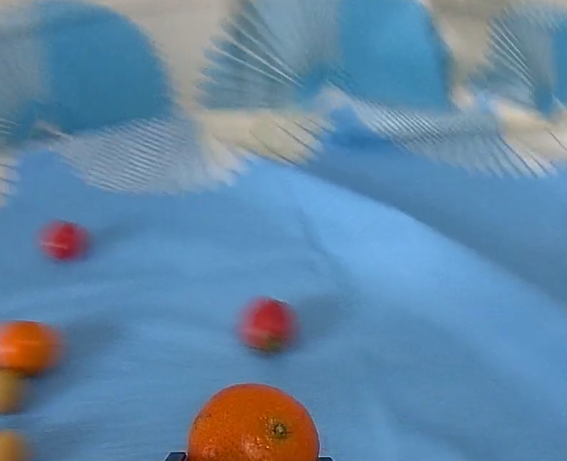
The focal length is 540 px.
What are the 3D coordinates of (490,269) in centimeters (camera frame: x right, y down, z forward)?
(11.8, 1.9, 29.6)

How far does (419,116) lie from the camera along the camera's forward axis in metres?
0.501

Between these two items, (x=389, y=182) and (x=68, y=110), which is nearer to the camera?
(x=389, y=182)

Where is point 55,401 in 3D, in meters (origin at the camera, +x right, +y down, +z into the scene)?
(-0.124, 0.089, 0.266)

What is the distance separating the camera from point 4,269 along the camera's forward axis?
1.194ft

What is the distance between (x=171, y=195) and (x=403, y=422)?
0.260m

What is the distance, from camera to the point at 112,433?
24.8 cm

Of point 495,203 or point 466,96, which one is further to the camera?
point 466,96

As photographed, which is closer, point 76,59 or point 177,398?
point 177,398

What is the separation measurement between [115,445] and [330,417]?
10.8 cm

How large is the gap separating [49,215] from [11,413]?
19.9cm

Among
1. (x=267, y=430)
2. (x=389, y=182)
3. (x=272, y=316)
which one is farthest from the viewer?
(x=389, y=182)

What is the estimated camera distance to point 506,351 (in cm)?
28.0

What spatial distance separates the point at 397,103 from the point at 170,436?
39.2 cm

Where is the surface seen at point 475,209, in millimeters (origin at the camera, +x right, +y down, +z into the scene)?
(147, -20, 404)

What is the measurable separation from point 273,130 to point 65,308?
0.245m

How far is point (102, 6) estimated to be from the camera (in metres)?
0.465

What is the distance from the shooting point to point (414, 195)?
1.366 ft

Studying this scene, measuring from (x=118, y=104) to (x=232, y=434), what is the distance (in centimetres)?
44.8

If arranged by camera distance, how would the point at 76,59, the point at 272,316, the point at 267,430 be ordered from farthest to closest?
the point at 76,59
the point at 272,316
the point at 267,430

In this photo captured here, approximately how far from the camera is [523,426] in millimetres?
241

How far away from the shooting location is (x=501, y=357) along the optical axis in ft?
0.914

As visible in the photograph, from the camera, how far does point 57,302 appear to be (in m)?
0.331
